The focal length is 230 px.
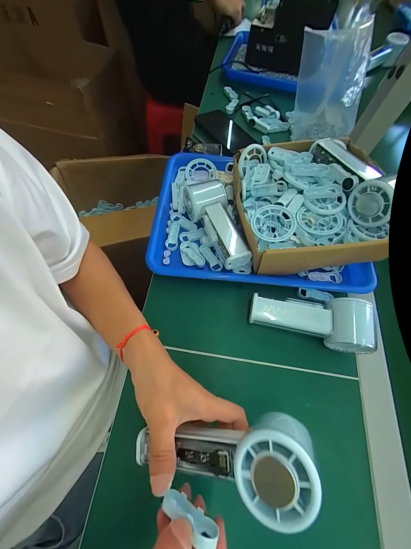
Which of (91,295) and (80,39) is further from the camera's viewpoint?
(80,39)

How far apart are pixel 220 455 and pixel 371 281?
11.57 inches

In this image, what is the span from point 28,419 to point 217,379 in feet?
0.637

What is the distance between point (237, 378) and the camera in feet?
0.954

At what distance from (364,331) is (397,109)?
35.0 centimetres

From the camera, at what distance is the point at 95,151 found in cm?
99.5

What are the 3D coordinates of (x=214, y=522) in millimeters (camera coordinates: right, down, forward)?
(6, 184, 169)

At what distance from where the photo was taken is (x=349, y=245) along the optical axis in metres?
0.269

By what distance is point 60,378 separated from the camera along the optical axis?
215 millimetres

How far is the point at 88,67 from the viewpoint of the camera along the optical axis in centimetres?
92.4

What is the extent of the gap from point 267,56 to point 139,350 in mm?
750

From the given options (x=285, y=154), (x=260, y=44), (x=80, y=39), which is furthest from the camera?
(x=80, y=39)

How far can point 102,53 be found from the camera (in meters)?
0.835

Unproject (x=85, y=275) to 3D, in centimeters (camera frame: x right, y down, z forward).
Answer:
(-14.4, 0.1, 27.4)

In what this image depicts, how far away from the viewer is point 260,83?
0.551 meters

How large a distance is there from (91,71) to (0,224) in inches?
46.08

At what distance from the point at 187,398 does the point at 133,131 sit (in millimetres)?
1356

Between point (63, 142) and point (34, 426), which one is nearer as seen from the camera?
point (34, 426)

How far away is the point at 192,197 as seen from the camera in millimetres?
347

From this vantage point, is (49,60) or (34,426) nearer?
(34,426)

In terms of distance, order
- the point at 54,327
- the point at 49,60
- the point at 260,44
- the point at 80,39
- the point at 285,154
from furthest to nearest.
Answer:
the point at 49,60, the point at 80,39, the point at 260,44, the point at 285,154, the point at 54,327

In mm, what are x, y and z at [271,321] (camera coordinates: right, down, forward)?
(88, 62, 300)

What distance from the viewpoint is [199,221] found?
372mm
